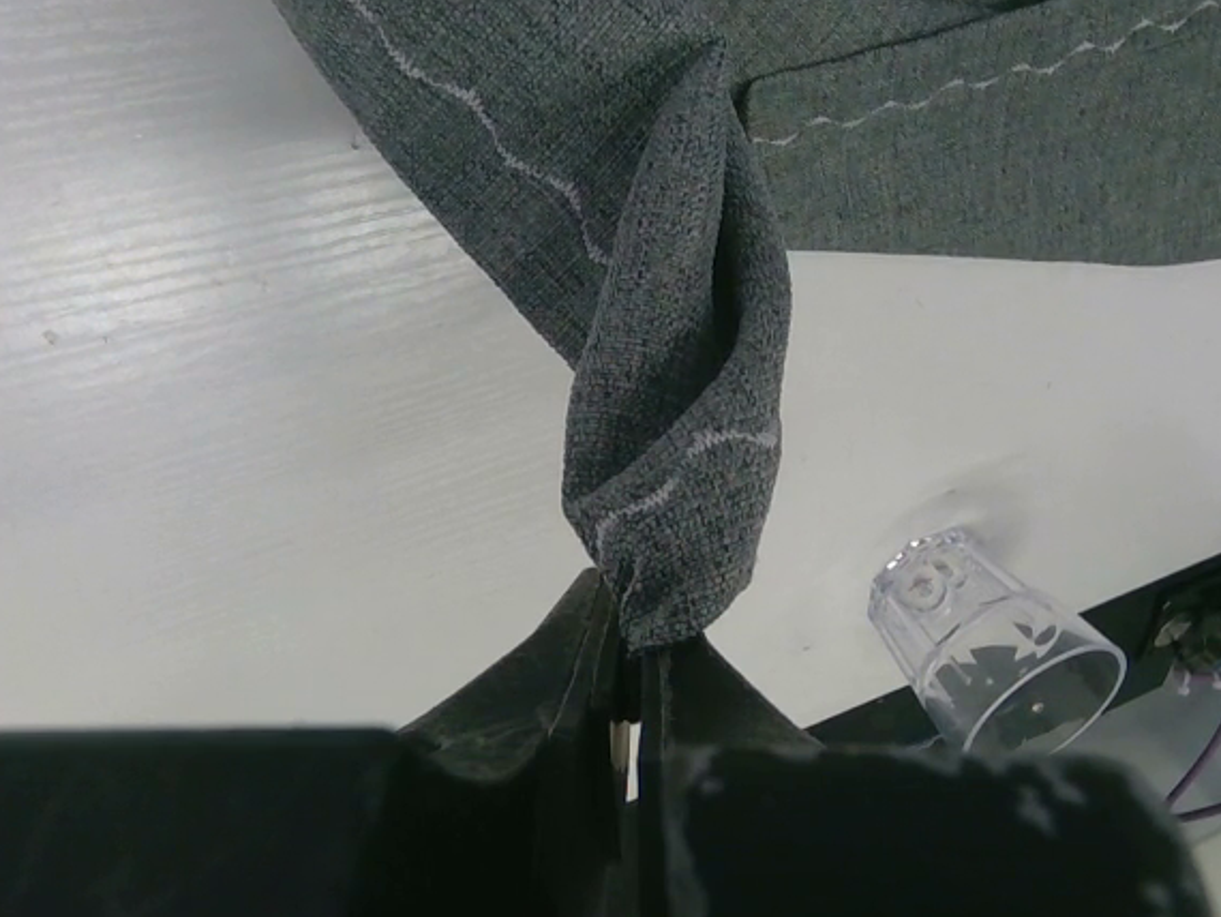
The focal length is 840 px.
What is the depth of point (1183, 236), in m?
0.34
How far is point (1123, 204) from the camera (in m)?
0.32
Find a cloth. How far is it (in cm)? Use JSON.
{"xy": [624, 136], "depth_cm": 14.3}
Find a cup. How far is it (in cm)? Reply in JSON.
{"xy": [1010, 675], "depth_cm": 34.5}
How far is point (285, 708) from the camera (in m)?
0.32
